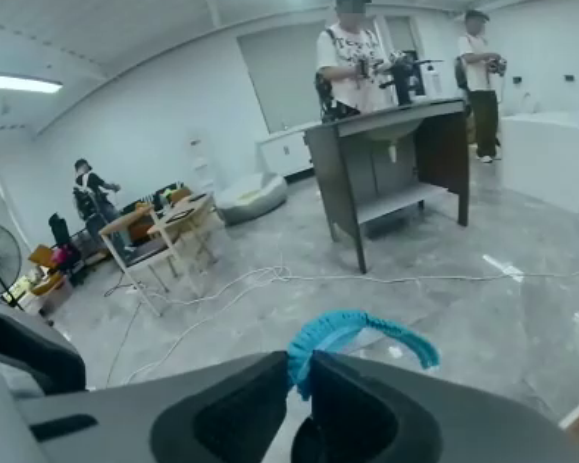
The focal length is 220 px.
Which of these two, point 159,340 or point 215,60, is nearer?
point 159,340

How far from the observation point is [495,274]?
760 millimetres

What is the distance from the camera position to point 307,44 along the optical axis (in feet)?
10.312

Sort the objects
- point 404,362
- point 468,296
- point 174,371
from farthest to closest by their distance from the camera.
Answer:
point 174,371 > point 468,296 > point 404,362

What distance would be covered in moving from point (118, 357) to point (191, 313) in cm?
56.8

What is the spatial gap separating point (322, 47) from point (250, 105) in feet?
8.100

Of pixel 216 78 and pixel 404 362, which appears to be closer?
pixel 404 362

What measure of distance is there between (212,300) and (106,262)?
319.8 cm

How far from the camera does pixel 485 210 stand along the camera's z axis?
1183mm

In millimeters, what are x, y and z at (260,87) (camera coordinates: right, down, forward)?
(-478, -2343, 3310)

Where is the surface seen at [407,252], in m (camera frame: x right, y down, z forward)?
(0.646, 0.107, 1.120)

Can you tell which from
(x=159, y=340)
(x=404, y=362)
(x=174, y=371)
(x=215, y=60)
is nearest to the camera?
(x=404, y=362)

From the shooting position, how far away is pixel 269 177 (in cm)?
287.7

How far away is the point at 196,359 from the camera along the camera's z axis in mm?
922

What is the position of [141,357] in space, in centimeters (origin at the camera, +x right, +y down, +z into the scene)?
(-84.6, 69.8, 102.2)

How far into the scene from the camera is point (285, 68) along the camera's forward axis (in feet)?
10.659

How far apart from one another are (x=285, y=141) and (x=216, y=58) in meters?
1.838

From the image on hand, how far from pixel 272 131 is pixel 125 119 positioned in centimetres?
249.1

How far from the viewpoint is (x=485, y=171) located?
5.653 feet

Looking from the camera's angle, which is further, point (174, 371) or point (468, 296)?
point (174, 371)

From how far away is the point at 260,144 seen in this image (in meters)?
3.169

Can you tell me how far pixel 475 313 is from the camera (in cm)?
65.5

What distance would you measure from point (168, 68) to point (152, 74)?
0.936 feet
